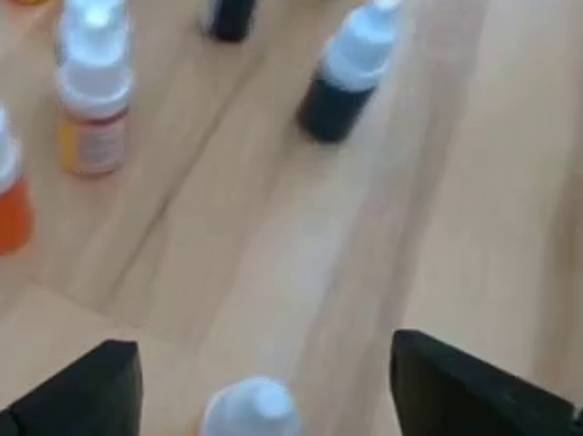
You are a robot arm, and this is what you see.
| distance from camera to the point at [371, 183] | 0.201 m |
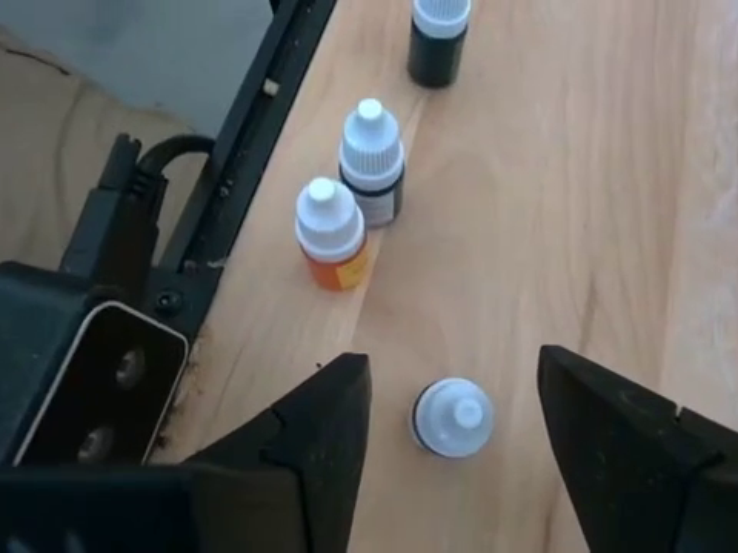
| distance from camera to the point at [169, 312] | 0.151 m |
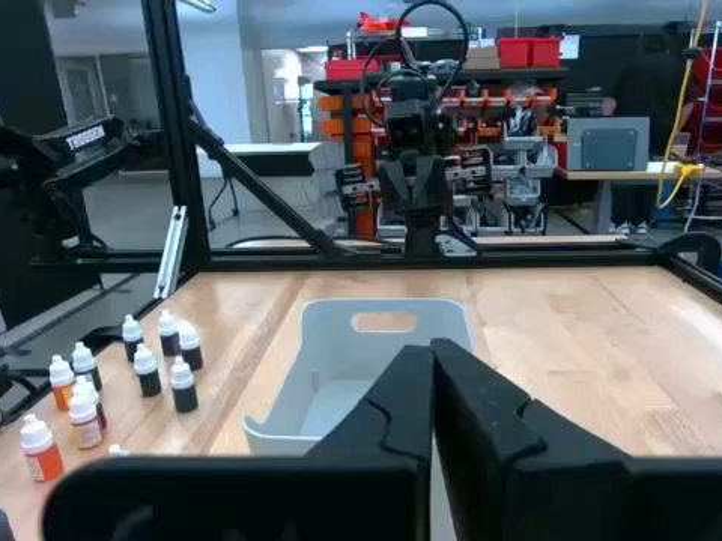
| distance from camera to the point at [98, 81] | 4.005 m |
